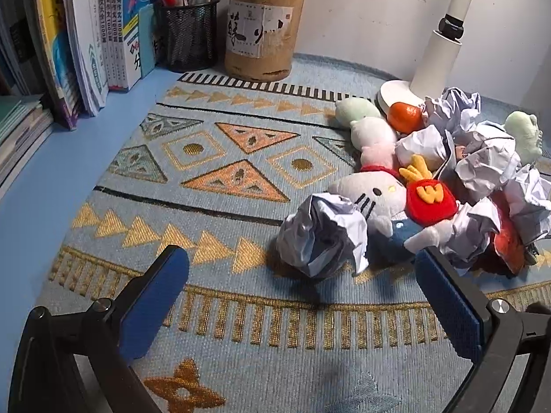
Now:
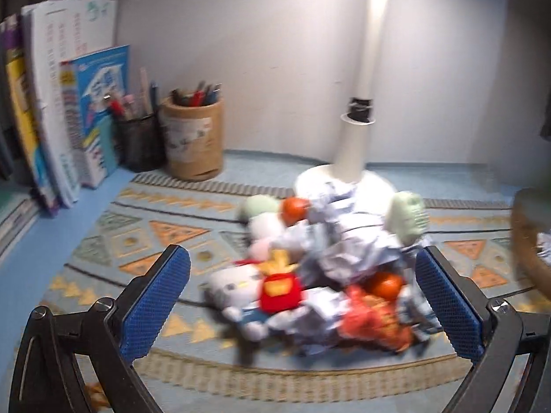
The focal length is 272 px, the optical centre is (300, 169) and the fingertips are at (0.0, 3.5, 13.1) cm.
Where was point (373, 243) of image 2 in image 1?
[513, 155]
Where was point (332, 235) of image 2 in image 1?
[461, 145]
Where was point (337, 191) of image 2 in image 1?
[462, 99]
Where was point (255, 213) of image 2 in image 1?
[356, 116]
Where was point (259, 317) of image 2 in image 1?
[413, 229]
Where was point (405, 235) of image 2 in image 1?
[526, 154]
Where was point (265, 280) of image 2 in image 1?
[413, 185]
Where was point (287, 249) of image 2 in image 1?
[420, 155]
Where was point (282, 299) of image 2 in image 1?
[437, 207]
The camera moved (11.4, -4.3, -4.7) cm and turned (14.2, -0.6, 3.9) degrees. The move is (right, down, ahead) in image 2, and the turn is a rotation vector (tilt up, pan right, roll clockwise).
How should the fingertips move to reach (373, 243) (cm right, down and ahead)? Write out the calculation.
In image 1: (513, 155)
Lens distortion: too large to triangulate
Depth by eye ~ 21.6 cm
Right of the camera ~ 6.2 cm
Down from the camera ~ 6.2 cm
Offset = (right, down, depth) - fingertips = (6.2, 6.2, 21.6) - (0.0, 3.5, 13.1) = (6.2, 2.7, 8.5) cm
Between the fingers? no
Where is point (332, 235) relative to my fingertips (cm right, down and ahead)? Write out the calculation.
In image 1: (461, 145)
Lens distortion: too large to triangulate
Depth by eye ~ 25.4 cm
Right of the camera ~ 3.1 cm
Down from the camera ~ 6.3 cm
Offset = (right, down, depth) - fingertips = (3.1, 6.3, 25.4) - (0.0, 3.5, 13.1) = (3.1, 2.8, 12.3) cm
Between the fingers? no
